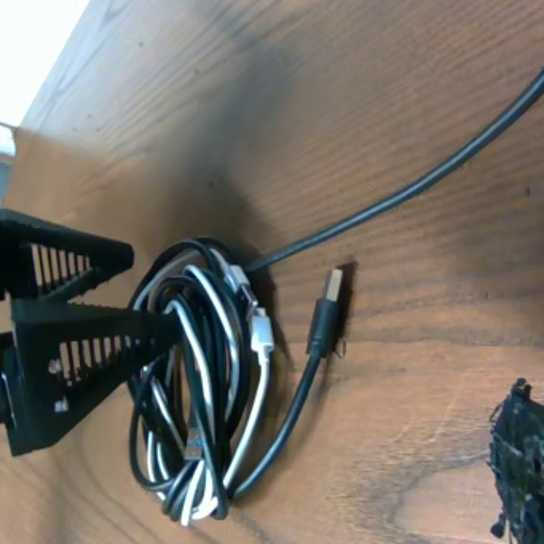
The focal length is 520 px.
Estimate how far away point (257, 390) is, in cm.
21.8
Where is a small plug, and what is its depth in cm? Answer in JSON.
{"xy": [327, 303], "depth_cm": 19.8}
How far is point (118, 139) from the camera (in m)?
0.471
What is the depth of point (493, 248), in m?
0.153
